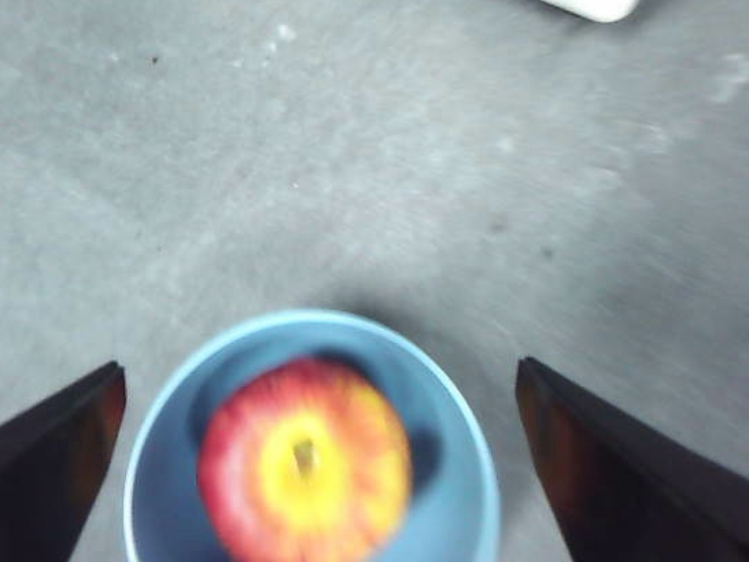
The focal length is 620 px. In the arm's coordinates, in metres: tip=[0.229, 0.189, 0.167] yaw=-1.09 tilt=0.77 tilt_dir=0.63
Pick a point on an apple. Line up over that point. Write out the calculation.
Apple: at (306, 461)
Going straight down, the gripper lands at: (355, 418)
Error right in the image ≈ -0.016 m
Error up in the image ≈ -0.013 m
Image right, in the arm's axes = (cos(yaw), sin(yaw)) = (cos(-1.09), sin(-1.09)) = (0.462, -0.887)
Image up, in the arm's axes = (-sin(yaw), cos(yaw)) = (0.887, 0.462)
Move = error right × image right + error up × image up = -0.016 × (0.462, -0.887) + (-0.013) × (0.887, 0.462) = (-0.019, 0.008) m
New position = tip + move = (0.229, 0.189) + (-0.019, 0.008) = (0.210, 0.197) m
Distance to move = √((-0.019)² + 0.008²) = 0.021 m
Lined up before moving (within 0.02 m)? 0.021 ≥ 0.02, so no
